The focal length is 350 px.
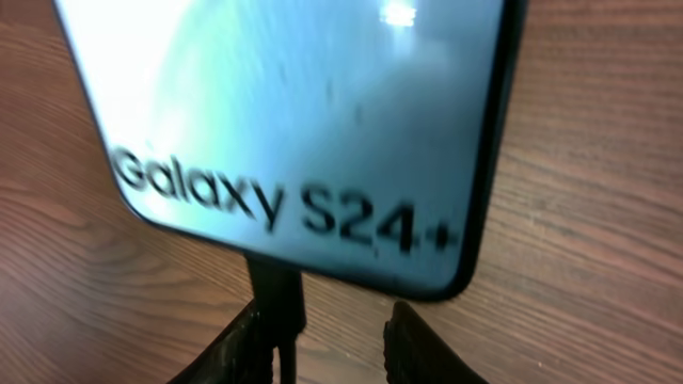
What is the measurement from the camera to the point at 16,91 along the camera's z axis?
38.8 centimetres

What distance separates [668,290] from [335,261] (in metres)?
0.216

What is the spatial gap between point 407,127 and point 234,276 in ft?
0.800

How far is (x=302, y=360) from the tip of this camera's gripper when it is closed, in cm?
16.2

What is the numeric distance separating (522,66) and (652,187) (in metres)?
0.102

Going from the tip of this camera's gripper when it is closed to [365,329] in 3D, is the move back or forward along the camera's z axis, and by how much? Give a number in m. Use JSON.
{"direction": "forward", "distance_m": 0.130}

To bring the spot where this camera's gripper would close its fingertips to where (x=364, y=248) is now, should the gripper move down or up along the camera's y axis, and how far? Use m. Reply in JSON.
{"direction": "up", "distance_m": 0.025}

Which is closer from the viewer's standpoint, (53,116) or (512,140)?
(512,140)

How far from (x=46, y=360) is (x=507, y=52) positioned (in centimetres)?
41.7

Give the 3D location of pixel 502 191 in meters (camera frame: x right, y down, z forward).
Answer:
(0.102, 0.001, 0.214)

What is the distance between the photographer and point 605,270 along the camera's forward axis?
0.191 m

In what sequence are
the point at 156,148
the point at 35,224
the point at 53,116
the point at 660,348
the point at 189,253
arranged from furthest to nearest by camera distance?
the point at 53,116, the point at 35,224, the point at 189,253, the point at 660,348, the point at 156,148

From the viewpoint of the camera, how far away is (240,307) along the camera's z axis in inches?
10.05

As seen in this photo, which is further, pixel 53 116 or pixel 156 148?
pixel 53 116

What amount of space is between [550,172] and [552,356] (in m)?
0.106

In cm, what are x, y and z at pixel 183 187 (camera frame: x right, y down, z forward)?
(-3.0, -0.1, 6.7)

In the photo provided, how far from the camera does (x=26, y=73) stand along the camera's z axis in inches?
15.29

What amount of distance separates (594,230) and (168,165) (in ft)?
0.730

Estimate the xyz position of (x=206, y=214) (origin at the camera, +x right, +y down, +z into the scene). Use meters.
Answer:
(-0.026, 0.005, 0.068)

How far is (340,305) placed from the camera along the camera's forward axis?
9.15 inches

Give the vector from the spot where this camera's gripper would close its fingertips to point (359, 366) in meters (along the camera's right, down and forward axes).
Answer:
(0.014, 0.079, 0.127)

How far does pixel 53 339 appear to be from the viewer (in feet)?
1.000

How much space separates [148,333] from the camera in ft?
0.904

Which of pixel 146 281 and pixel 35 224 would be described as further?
pixel 35 224

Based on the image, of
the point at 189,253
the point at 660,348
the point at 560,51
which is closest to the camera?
the point at 660,348

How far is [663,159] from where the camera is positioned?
19.2cm

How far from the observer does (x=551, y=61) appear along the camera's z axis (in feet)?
0.720
